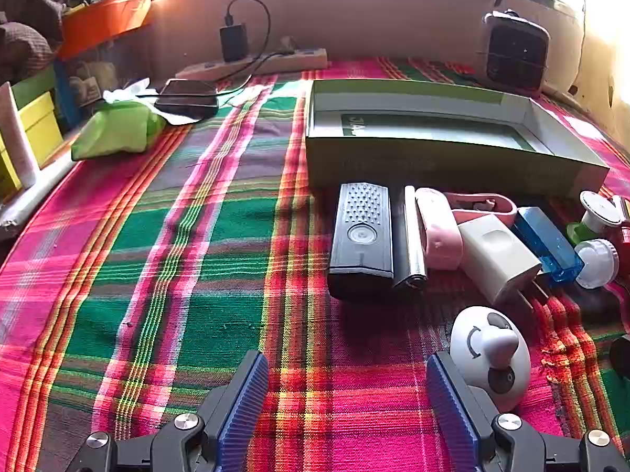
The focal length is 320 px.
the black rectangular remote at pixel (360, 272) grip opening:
2.6 centimetres
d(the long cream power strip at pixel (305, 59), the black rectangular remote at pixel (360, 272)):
46.3 centimetres
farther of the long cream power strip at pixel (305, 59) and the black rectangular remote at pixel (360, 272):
The long cream power strip
